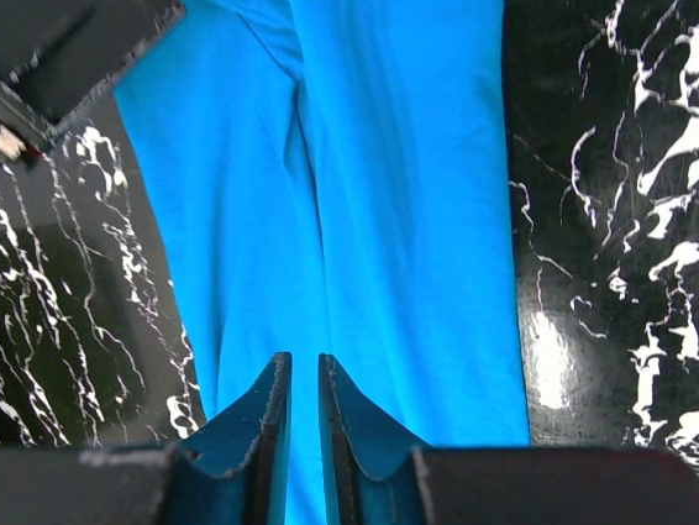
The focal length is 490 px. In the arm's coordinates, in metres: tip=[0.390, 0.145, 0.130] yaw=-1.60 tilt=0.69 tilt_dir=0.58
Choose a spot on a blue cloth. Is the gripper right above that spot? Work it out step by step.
Blue cloth: at (319, 140)
Going straight down, the gripper lands at: (396, 277)
Offset right in the image ≈ -0.040 m
Offset up in the image ≈ 0.066 m
Image right, in the arm's axes = (cos(yaw), sin(yaw)) = (cos(-1.60), sin(-1.60)) = (-0.029, -1.000)
Image up, in the arm's axes = (-sin(yaw), cos(yaw)) = (1.000, -0.029)
Move = offset right × image right + offset up × image up = -0.040 × (-0.029, -1.000) + 0.066 × (1.000, -0.029) = (0.067, 0.038) m
New position = tip + move = (0.390, 0.145) + (0.067, 0.038) = (0.457, 0.183) m
Distance to move = √(0.067² + 0.038²) = 0.077 m
Lined up (within 0.02 m)? 0.077 ≥ 0.02, so no
